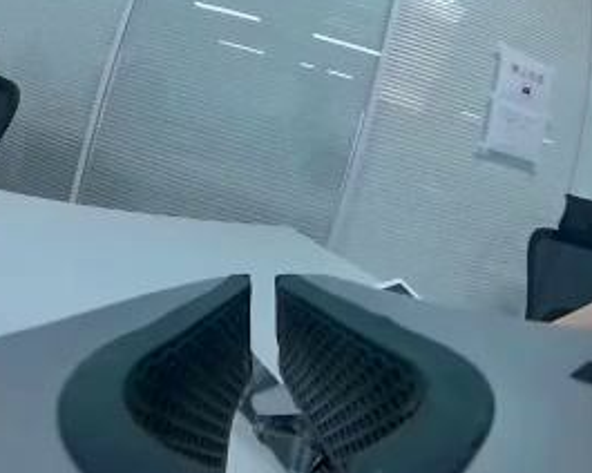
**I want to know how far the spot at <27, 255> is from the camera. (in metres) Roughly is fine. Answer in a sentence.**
From where the picture was taken, the spot at <27, 255> is about 0.49 metres away.

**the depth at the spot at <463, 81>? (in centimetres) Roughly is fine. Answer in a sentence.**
The distance from the camera to the spot at <463, 81> is 123 centimetres.

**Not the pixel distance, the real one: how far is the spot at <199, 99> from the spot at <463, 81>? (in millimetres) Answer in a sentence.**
The straight-line distance between the spot at <199, 99> and the spot at <463, 81> is 1087 millimetres.

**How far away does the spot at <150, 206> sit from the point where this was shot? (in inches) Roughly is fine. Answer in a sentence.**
From the viewpoint of this photo, the spot at <150, 206> is 51 inches away.

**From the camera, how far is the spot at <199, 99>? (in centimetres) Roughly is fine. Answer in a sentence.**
Looking through the camera, the spot at <199, 99> is about 118 centimetres away.

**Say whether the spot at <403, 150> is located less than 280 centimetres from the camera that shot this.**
Yes.

